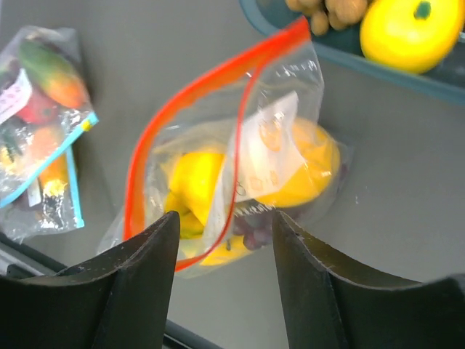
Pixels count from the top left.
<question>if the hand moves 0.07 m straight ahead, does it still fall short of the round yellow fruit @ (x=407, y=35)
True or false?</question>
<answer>True</answer>
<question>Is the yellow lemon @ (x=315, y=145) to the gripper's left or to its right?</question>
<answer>right</answer>
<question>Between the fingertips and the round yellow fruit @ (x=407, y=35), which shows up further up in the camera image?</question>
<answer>The round yellow fruit @ (x=407, y=35)</answer>
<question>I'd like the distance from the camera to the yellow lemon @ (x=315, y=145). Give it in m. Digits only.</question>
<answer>0.222</answer>
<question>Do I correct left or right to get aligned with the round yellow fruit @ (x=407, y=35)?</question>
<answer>right</answer>
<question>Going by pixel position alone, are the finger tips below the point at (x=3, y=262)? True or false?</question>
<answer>False</answer>
